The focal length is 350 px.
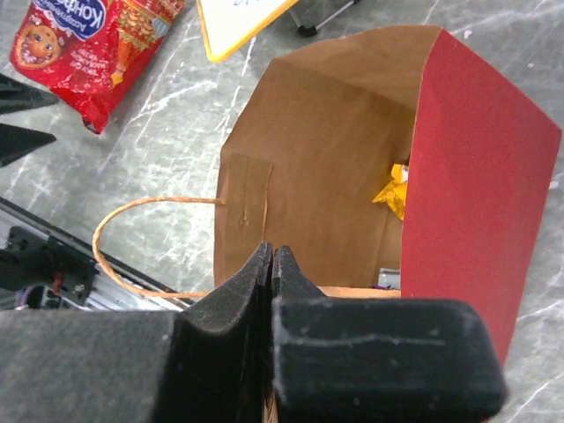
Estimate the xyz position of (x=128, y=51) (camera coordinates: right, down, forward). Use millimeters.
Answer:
(-225, -221, 481)

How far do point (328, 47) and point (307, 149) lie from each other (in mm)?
98

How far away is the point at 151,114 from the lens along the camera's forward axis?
52.7 centimetres

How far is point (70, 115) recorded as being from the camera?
57.6 cm

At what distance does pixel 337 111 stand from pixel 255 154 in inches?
3.28

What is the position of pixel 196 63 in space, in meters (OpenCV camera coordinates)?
(-0.133, -0.212, 0.500)

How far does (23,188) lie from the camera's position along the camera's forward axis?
0.62 metres

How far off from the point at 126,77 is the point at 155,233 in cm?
23.3

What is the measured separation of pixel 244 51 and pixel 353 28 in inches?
5.91

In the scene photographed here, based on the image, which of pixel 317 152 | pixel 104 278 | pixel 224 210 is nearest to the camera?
pixel 224 210

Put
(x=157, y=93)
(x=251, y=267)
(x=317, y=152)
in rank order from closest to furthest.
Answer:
(x=251, y=267)
(x=317, y=152)
(x=157, y=93)

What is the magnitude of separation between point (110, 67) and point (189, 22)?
13.0 centimetres

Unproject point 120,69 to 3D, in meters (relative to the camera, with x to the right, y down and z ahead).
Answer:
(-0.237, -0.197, 0.483)

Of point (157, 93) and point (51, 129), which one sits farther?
point (51, 129)

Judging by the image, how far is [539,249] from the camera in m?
0.38

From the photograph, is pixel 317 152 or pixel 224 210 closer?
pixel 224 210

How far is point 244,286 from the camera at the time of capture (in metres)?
0.09

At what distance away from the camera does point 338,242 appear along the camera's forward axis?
37.5 centimetres

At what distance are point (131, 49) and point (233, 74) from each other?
0.487 feet

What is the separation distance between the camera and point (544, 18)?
371 millimetres

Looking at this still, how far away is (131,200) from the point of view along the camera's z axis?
543 millimetres

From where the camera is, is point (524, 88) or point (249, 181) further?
point (524, 88)

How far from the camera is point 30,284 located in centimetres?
54.1
